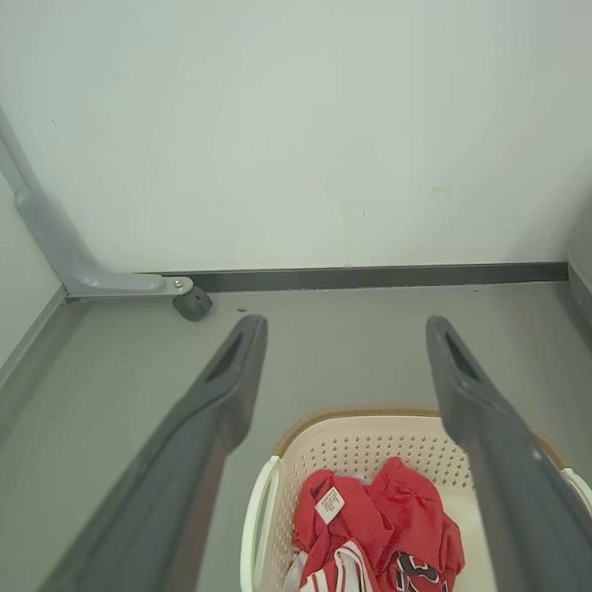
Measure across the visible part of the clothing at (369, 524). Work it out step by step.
True span ≈ 18.2 cm
Endpoints: (295, 524), (455, 524)
Span in the image = 455 − 295 = 160 px
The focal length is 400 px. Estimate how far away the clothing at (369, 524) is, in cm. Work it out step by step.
Depth = focal length × true span ÷ span in the image = 400 × 18.2 ÷ 160 = 45.5 cm
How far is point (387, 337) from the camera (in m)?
0.687
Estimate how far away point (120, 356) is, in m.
0.635
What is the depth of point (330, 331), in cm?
69.3
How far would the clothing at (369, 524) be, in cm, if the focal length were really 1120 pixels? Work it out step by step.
Depth = focal length × true span ÷ span in the image = 1120 × 18.2 ÷ 160 = 127.4 cm
